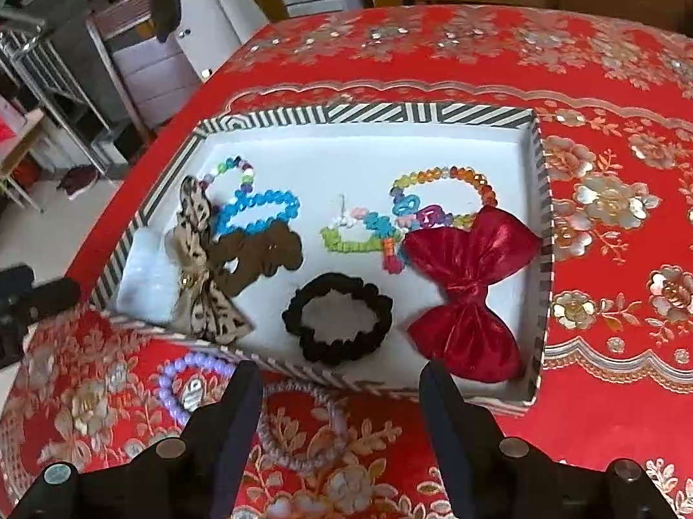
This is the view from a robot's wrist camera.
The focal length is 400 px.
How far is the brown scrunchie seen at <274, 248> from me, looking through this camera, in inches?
11.2
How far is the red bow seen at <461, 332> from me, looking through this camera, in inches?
8.4
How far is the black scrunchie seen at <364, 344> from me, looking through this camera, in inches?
9.2
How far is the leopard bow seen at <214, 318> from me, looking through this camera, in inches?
10.0
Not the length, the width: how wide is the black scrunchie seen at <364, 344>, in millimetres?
59
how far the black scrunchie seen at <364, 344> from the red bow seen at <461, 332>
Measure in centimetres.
5.7
